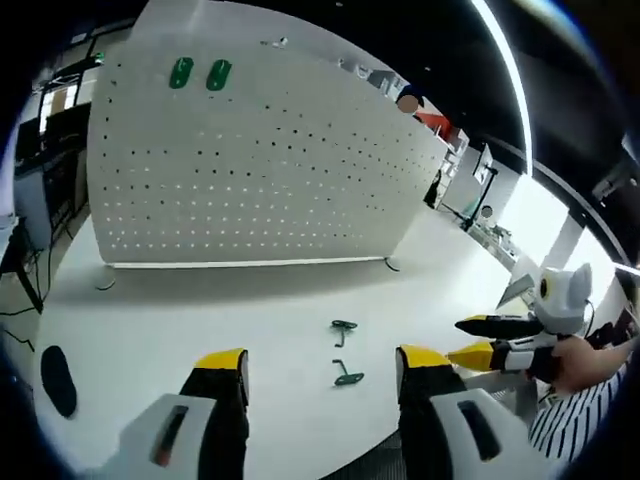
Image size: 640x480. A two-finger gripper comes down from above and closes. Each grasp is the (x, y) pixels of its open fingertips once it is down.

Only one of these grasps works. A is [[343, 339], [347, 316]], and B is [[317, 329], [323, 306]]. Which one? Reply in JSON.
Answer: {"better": "A", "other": "misses"}

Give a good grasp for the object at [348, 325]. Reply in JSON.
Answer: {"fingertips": [[317, 323], [365, 330]]}

